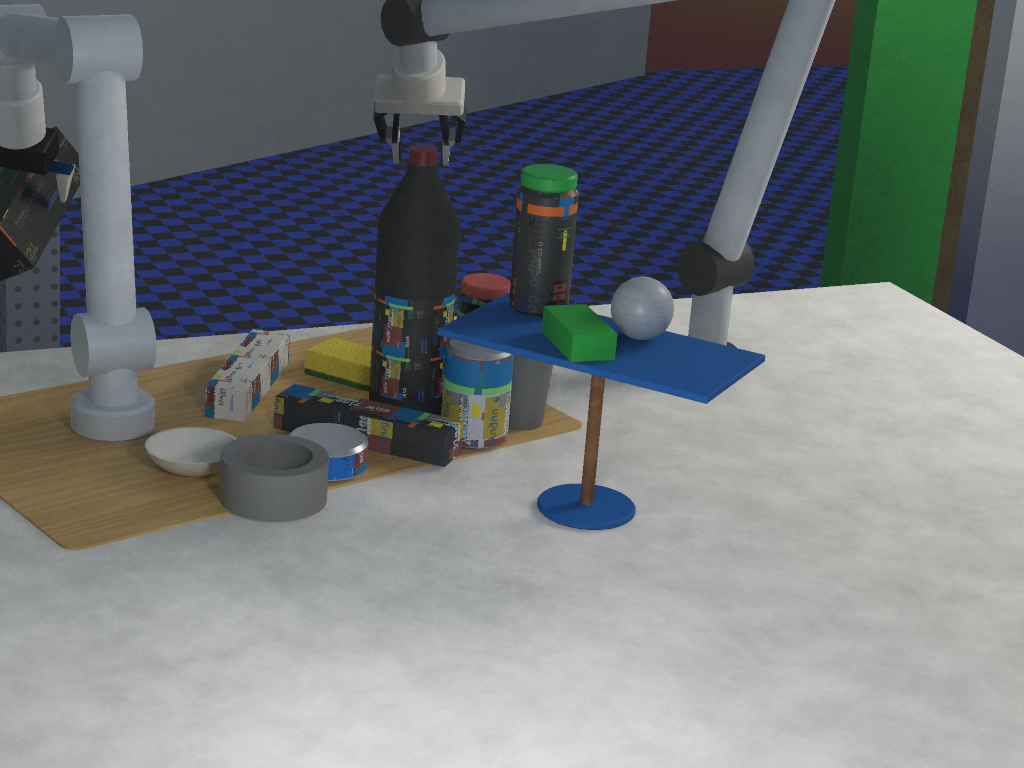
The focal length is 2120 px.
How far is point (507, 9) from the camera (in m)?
2.55
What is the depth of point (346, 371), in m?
2.43
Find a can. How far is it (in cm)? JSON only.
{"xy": [477, 393], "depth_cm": 225.6}
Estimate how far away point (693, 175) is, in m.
6.25
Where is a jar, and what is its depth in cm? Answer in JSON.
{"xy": [543, 238], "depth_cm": 211.8}
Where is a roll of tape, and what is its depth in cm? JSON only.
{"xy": [273, 477], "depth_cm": 206.2}
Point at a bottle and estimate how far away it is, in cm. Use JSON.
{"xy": [414, 287], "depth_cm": 224.9}
